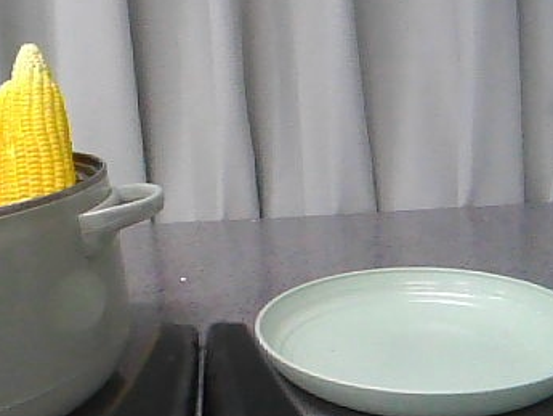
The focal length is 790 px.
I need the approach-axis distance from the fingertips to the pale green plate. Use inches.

Approx. 12.9 inches.

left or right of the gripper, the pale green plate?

Right.

